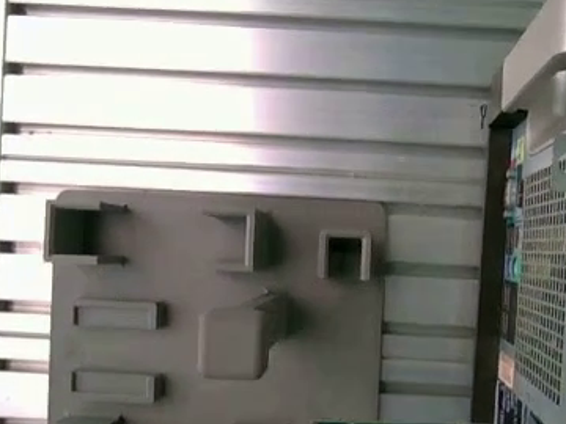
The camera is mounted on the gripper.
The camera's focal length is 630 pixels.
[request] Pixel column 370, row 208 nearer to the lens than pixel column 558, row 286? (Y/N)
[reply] N.
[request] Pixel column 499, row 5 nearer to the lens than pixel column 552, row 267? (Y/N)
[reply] N.
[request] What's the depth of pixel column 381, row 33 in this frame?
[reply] Around 41.8cm.
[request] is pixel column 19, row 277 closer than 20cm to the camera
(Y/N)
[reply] N.
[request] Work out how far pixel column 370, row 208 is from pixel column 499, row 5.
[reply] Around 15.9cm.
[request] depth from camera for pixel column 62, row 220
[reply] Around 40.3cm.
